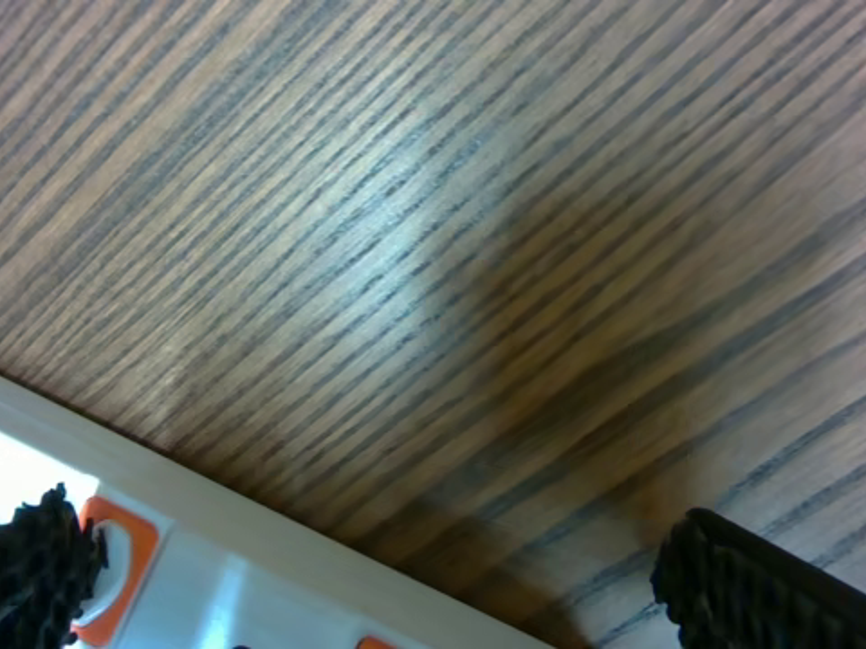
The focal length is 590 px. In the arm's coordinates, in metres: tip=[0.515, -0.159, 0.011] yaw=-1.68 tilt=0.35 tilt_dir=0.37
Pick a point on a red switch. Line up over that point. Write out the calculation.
Red switch: pixel (114, 539)
Spot straight below the gripper: (405, 496)
Error right in the picture ≈ -0.048 m
Error up in the picture ≈ -0.003 m
Picture right, in the arm's axes = (cos(yaw), sin(yaw)) = (cos(-1.68), sin(-1.68)) = (-0.109, -0.994)
Picture up, in the arm's axes = (-sin(yaw), cos(yaw)) = (0.994, -0.109)
Move = error right * picture right + error up * picture up = -0.048 * (-0.109, -0.994) + (-0.003) * (0.994, -0.109) = (0.002, 0.048) m
New position = tip + move = (0.515, -0.159) + (0.002, 0.048) = (0.517, -0.111) m
Distance to move = sqrt(0.002^2 + 0.048^2) = 0.048 m
Lined up already (within 0.02 m)? 0.048 >= 0.02, so no
